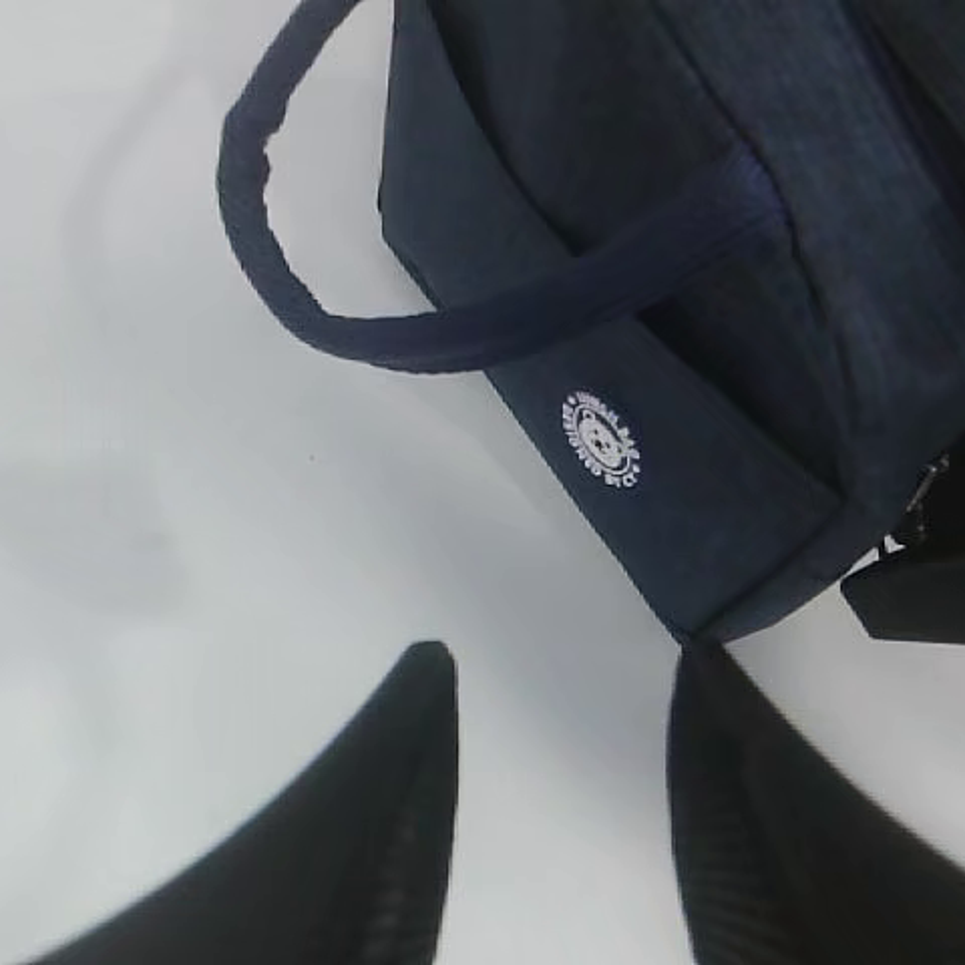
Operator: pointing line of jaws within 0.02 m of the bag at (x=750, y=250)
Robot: Nope.
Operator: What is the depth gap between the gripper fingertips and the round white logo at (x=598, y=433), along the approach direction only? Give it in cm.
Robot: 13.5 cm.
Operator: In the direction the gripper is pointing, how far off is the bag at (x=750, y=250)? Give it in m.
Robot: 0.058 m.
